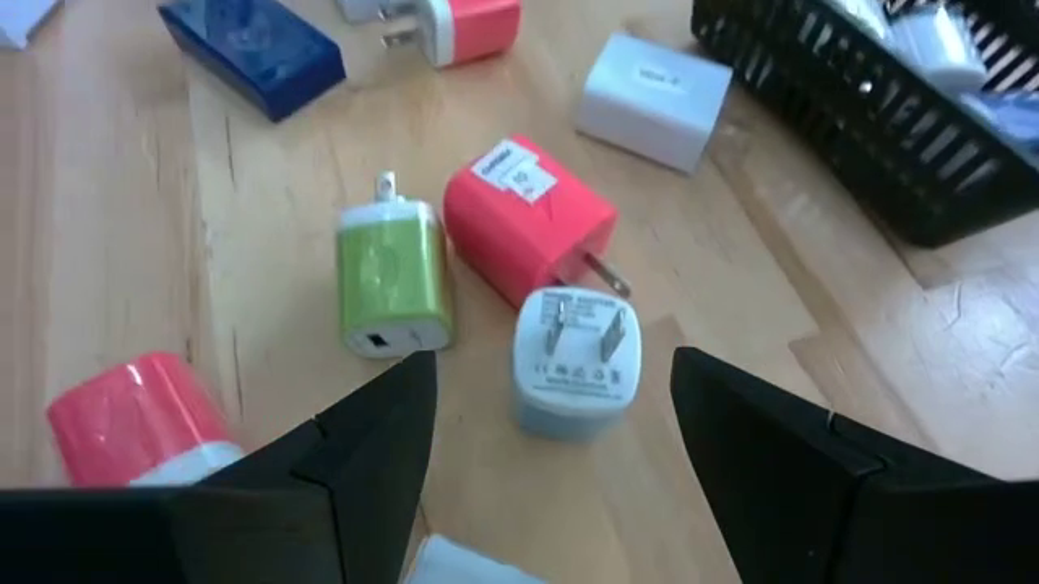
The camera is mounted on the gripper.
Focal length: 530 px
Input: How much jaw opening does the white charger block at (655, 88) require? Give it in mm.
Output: Somewhere near 45 mm.
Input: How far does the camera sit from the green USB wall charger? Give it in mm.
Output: 138 mm or so.
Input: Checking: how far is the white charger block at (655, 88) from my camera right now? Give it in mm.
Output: It's roughly 181 mm from the lens.
